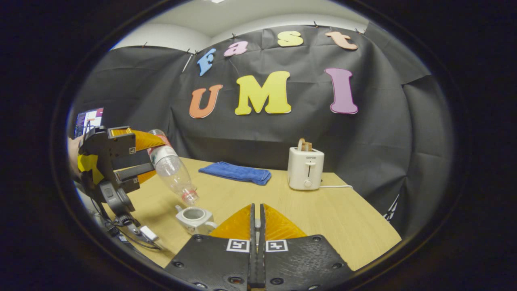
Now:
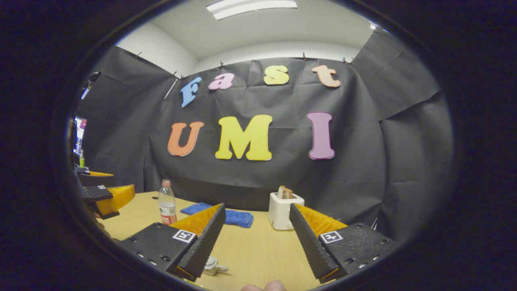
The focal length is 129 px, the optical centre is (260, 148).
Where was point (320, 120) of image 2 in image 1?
[339, 75]
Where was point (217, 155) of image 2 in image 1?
[237, 111]
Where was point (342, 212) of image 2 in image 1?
[365, 179]
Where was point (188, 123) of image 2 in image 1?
[207, 88]
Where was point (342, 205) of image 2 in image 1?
[365, 170]
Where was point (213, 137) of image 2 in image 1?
[232, 96]
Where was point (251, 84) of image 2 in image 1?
[265, 47]
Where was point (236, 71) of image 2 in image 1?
[249, 39]
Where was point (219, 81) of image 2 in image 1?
[234, 49]
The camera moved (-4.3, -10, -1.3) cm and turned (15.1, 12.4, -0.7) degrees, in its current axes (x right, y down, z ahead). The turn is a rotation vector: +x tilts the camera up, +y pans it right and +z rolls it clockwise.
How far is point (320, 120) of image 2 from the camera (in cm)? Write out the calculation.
In image 1: (339, 75)
Lens distortion: too large to triangulate
Depth by eye ~ 67.4 cm
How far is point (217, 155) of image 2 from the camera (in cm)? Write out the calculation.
In image 1: (237, 111)
Lens distortion: too large to triangulate
Depth by eye ~ 78.2 cm
